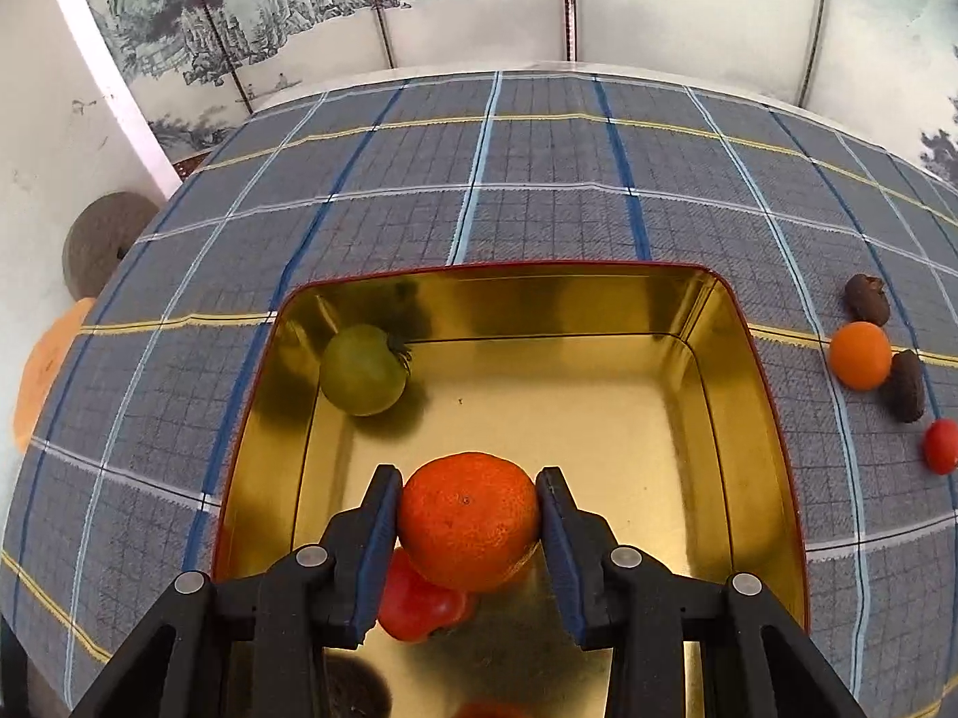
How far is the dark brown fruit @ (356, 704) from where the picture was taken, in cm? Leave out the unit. 10.3
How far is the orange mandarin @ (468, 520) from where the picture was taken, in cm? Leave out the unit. 9.4
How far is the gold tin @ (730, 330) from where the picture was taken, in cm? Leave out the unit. 13.3
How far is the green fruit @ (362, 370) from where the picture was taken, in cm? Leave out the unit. 15.5
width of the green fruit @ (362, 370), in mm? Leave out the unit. 35
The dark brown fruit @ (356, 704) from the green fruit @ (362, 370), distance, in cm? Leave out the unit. 12.3
